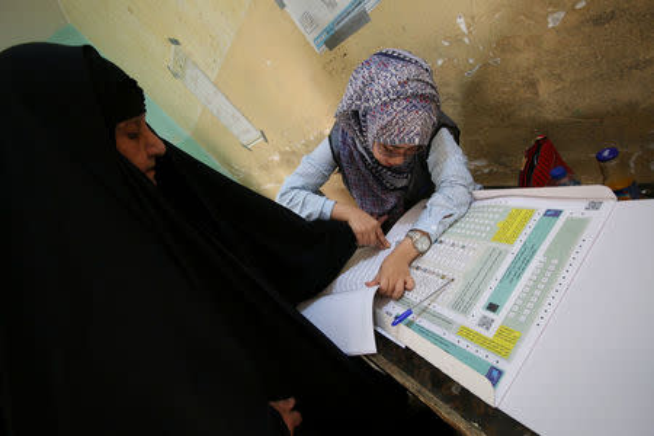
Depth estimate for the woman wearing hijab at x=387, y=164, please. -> 0.881 m
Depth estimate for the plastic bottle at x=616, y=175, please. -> 0.871 m
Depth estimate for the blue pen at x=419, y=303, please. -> 0.612 m
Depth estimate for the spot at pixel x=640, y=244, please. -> 0.494 m
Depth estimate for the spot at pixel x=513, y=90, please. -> 0.868 m
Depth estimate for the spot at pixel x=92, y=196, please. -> 0.475 m
